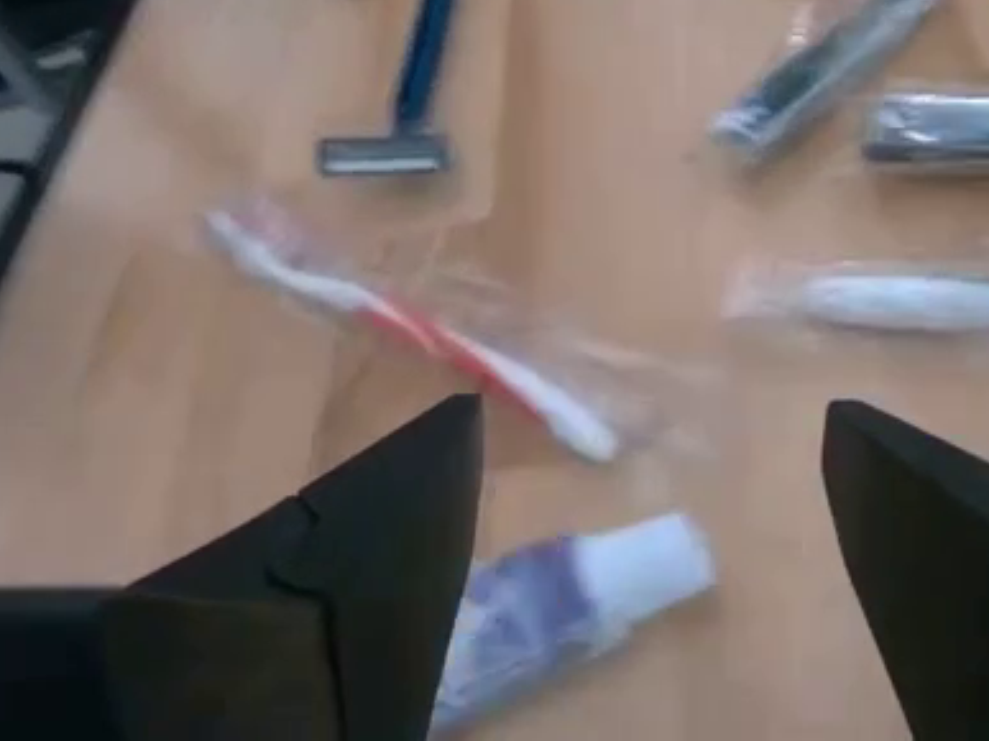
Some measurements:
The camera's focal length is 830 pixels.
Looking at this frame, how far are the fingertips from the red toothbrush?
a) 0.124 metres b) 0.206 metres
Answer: a) 0.124 metres
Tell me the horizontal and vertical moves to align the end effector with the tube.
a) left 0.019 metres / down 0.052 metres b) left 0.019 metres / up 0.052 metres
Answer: a) left 0.019 metres / down 0.052 metres
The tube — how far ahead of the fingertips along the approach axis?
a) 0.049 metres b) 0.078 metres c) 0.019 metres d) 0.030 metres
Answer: d) 0.030 metres
